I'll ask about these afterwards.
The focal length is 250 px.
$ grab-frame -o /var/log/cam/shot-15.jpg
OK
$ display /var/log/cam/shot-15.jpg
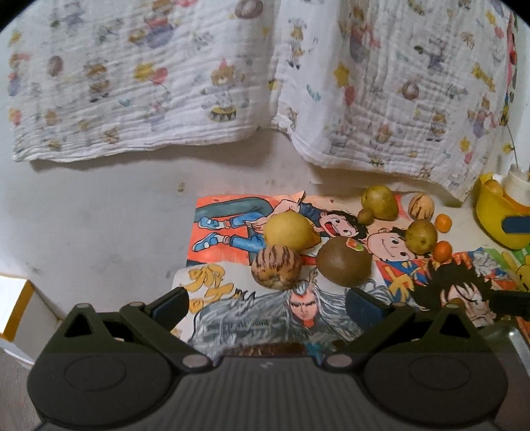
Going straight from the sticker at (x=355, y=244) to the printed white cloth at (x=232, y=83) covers 24 cm.
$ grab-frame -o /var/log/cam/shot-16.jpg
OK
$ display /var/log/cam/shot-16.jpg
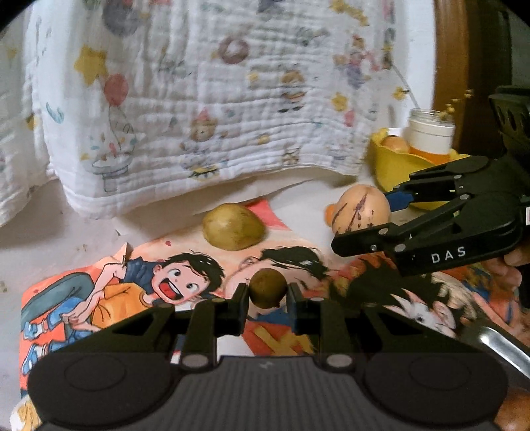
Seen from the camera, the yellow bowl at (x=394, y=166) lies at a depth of 34 cm.
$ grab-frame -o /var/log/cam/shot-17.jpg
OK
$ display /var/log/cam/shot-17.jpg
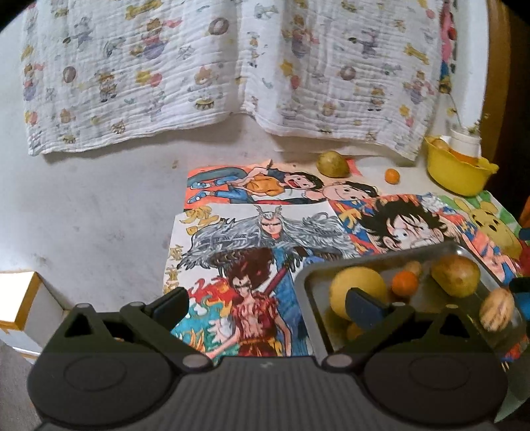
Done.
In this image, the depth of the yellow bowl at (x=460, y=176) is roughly 42 cm.
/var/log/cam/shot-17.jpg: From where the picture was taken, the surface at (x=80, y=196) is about 46 cm away.
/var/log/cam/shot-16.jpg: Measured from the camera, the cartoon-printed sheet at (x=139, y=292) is 23 cm away.
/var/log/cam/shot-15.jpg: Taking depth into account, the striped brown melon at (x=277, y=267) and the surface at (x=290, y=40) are 28 cm apart.
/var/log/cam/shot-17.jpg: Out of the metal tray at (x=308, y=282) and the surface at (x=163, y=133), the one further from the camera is the surface at (x=163, y=133).
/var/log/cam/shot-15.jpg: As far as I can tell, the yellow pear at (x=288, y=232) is 27 cm from the camera.
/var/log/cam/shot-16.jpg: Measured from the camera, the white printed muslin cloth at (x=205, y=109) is 22 cm away.
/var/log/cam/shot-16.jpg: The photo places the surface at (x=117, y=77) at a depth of 13 cm.
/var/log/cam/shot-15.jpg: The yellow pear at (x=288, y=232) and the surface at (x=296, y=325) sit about 10 cm from each other.
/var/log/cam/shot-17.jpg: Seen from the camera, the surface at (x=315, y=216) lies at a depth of 38 cm.
